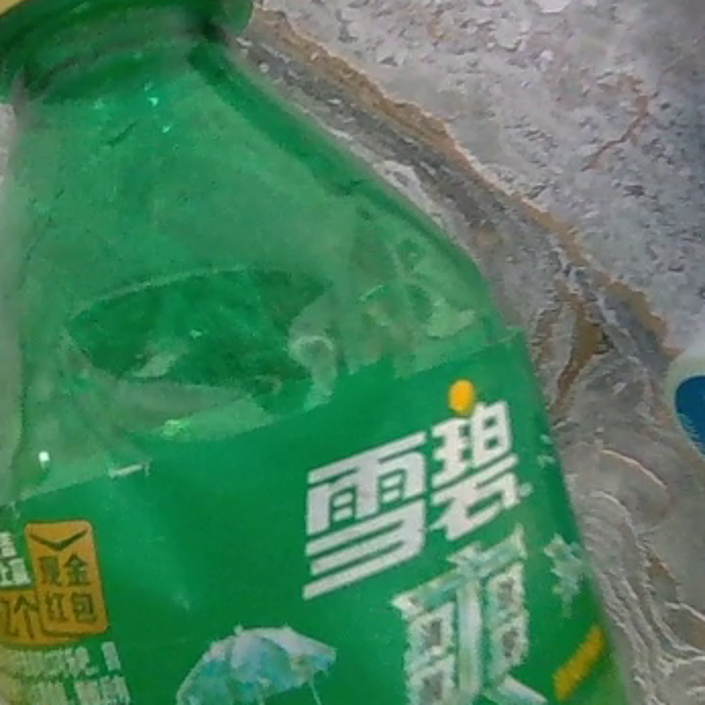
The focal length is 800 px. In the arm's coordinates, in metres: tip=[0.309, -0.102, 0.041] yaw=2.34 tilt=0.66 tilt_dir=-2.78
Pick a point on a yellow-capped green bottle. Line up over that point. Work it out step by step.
Yellow-capped green bottle: pixel (261, 483)
Where the gripper would land: (322, 581)
Offset right in the picture ≈ -0.014 m
Offset up in the picture ≈ 0.015 m
Picture right, in the arm's axes = (cos(yaw), sin(yaw)) = (cos(2.34), sin(2.34)) = (-0.696, 0.718)
Picture up, in the arm's axes = (-sin(yaw), cos(yaw)) = (-0.718, -0.696)
Move = offset right × picture right + offset up × picture up = -0.014 × (-0.696, 0.718) + 0.015 × (-0.718, -0.696) = (-0.001, -0.020) m
Goal = tip + move = (0.309, -0.102) + (-0.001, -0.020) = (0.308, -0.122) m
Distance to move = √((-0.001)² + (-0.020)²) = 0.02002 m
Lined up already (within 0.02 m)? 0.02002 ≥ 0.02, so no
